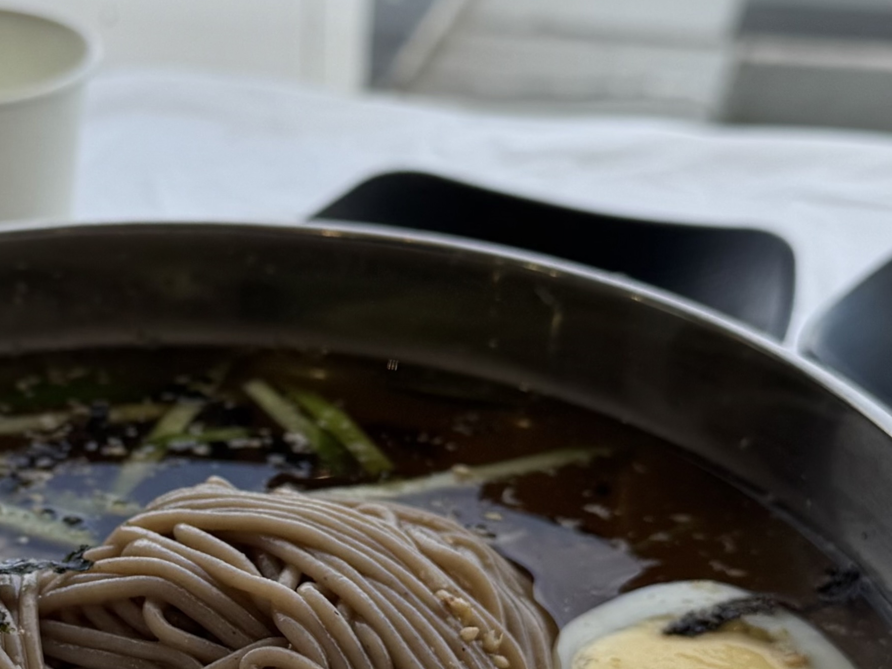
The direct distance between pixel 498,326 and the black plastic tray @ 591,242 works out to 2.3 in.
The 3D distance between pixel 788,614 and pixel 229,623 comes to 3.6 in.
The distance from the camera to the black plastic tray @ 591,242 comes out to 18.6 in.
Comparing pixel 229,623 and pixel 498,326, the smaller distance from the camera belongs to pixel 229,623.
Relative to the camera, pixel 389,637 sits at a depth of 13.8 in.
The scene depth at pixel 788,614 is 14.8 in.
